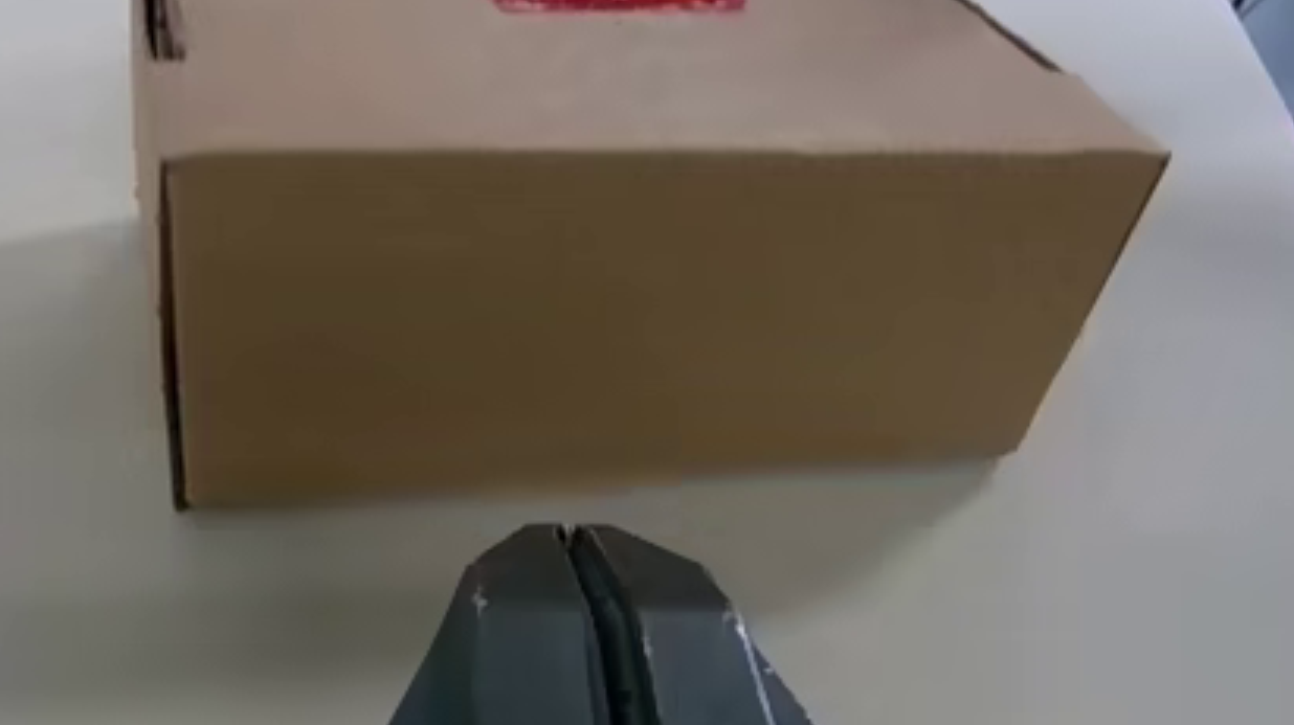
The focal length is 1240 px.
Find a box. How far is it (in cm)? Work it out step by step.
Location: (805, 221)
Endpoints: (142, 200), (1144, 200)
Size in pixels = 1144 − 142 = 1002 px
Real size ≈ 16.5 cm
Depth = focal length × real size / size in pixels = 1240 × 16.5 / 1002 = 20.4 cm
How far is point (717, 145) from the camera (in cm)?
18.5
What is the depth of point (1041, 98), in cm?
21.4
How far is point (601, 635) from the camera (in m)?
0.073
